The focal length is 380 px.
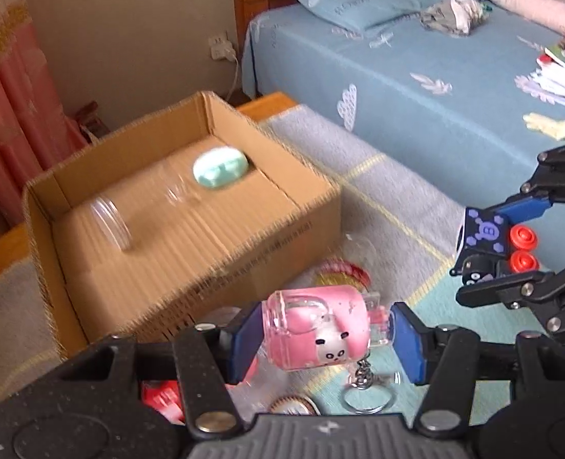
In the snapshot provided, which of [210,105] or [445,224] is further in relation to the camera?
[210,105]

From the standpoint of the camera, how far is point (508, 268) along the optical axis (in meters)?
0.191

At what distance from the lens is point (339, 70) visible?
0.919 meters

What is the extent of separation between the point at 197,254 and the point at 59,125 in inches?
32.32

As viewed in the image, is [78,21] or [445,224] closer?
[445,224]

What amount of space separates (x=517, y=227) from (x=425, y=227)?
0.170m

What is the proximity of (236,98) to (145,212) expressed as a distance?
120.2 cm

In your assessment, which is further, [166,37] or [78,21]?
[166,37]

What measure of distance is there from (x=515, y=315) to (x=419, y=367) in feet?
0.839

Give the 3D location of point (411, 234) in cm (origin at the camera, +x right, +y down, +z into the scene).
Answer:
(12.8, 0.6, 36.8)

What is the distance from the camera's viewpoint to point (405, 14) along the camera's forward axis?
3.598 feet

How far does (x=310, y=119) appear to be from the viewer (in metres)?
0.514

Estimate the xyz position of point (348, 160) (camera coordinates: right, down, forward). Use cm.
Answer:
(7.9, -8.4, 45.1)

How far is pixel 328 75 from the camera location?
0.963 meters

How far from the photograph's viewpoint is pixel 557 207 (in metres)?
0.555

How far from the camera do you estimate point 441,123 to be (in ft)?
2.361

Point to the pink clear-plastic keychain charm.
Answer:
(317, 331)

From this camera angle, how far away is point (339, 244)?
0.367 m
